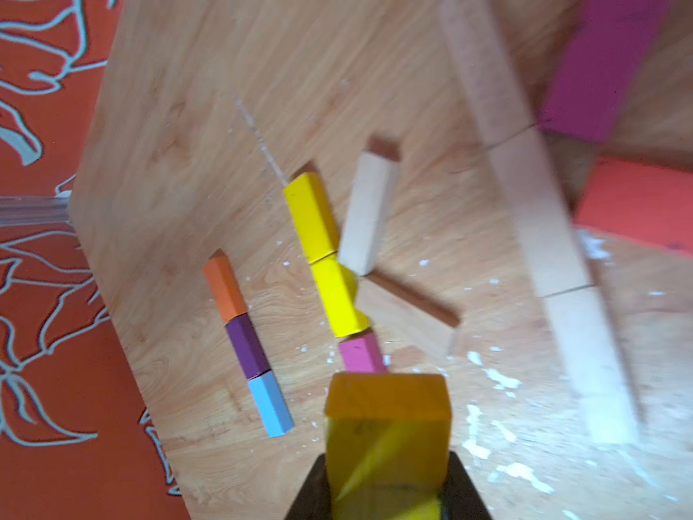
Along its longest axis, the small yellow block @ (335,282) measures 6 cm.
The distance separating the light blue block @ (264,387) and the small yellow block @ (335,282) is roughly 16 cm.
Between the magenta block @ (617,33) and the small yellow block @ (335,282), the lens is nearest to the magenta block.
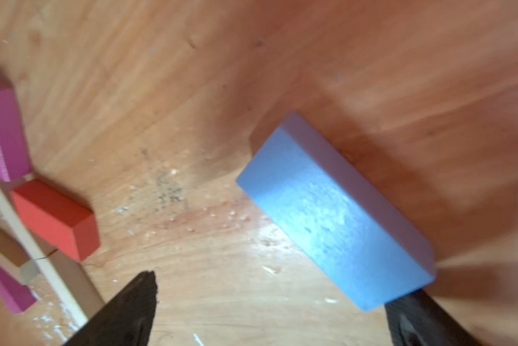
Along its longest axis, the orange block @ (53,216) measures 7 cm.
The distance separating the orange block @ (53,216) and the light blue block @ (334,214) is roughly 18 cm.
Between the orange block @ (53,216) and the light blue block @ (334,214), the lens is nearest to the light blue block.
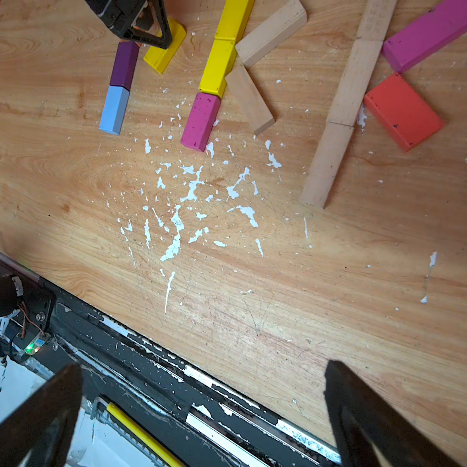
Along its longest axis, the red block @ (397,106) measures 6 cm.
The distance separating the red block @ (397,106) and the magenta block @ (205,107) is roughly 19 cm.
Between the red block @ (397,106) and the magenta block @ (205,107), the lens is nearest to the red block.
